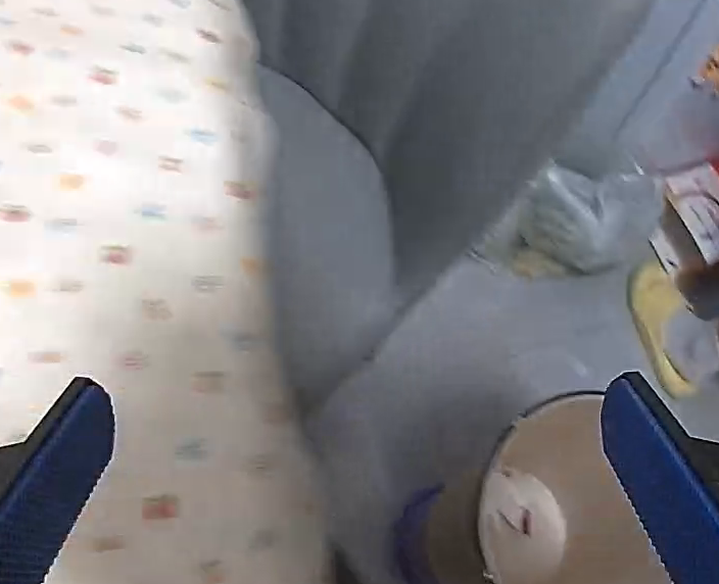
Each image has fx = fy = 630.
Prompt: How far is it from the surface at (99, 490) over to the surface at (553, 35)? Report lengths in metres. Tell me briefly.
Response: That's roughly 0.360 m.

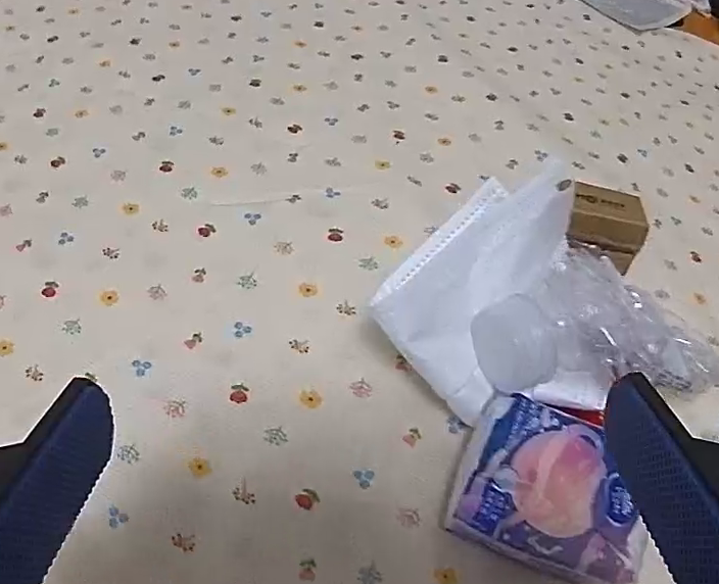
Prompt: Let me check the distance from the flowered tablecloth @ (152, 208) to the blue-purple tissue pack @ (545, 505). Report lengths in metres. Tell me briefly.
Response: Approximately 0.200 m.

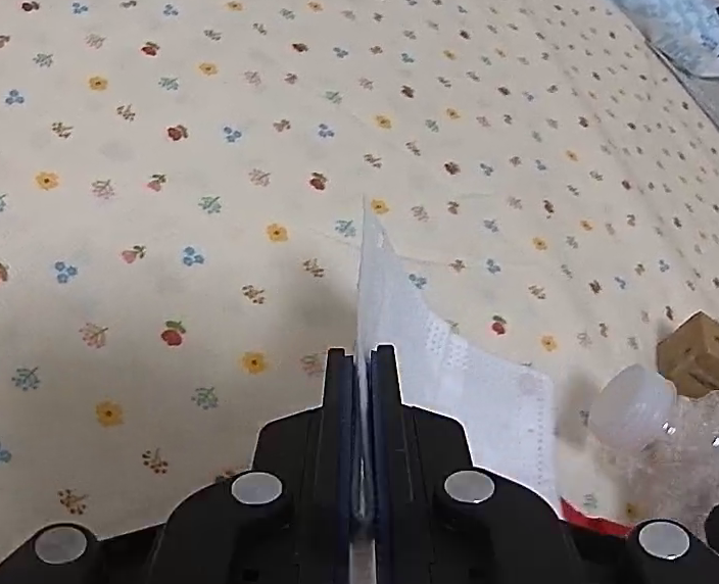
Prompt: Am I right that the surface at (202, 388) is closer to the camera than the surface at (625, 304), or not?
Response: yes

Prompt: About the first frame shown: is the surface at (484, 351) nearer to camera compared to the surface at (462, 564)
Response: no

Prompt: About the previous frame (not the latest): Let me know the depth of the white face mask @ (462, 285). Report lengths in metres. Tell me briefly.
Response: Depth: 0.212 m.

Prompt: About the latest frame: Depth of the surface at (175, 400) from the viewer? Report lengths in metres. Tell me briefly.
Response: The surface at (175, 400) sits about 0.170 m away.

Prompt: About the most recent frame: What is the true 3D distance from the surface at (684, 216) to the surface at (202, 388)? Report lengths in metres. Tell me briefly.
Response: Around 0.325 m, point to point.

